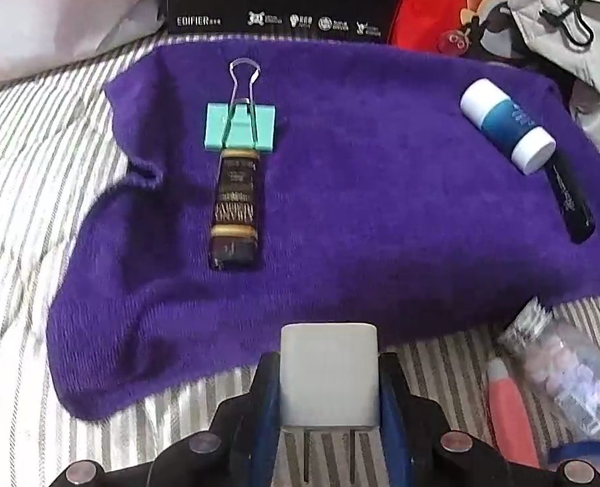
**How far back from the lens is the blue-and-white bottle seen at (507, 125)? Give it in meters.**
Maybe 0.26 meters.

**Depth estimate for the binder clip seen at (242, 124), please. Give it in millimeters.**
239 millimeters, roughly.

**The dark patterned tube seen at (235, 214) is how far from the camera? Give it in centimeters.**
20 centimeters, roughly.

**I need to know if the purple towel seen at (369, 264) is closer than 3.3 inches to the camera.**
No.

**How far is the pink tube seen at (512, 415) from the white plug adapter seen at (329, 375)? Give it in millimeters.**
Around 117 millimeters.

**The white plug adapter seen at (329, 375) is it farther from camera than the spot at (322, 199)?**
No.

